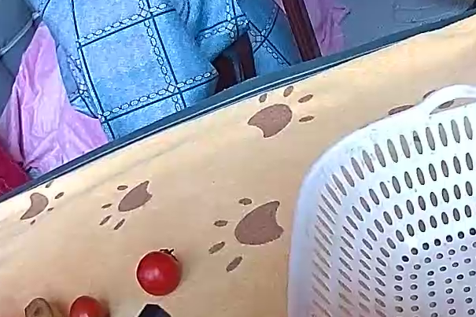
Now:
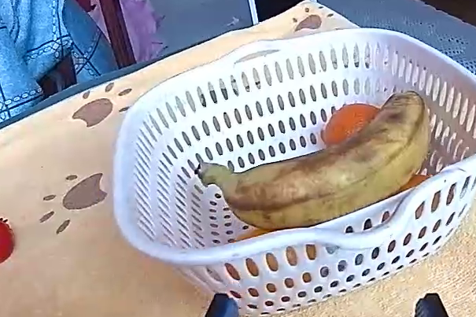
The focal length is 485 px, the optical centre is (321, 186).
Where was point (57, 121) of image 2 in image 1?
[231, 125]
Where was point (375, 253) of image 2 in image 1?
out of view
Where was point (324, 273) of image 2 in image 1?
out of view
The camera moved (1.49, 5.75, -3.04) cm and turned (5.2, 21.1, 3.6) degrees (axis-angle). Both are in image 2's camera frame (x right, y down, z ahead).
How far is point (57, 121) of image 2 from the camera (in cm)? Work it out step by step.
In image 1: (231, 125)
Lens distortion: too large to triangulate
Estimated depth ≈ 43.1 cm
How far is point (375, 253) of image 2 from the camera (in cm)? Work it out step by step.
In image 1: out of view, so can't triangulate
Estimated depth ≈ 18.5 cm
